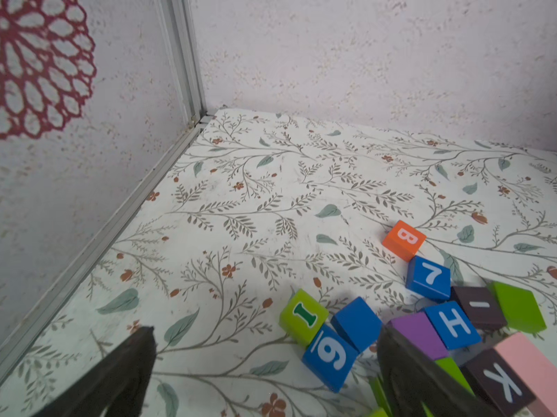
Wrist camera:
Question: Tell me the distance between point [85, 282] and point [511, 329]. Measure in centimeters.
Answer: 37.0 centimetres

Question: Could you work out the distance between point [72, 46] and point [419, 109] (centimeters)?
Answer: 47.5 centimetres

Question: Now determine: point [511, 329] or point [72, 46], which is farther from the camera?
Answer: Point [72, 46]

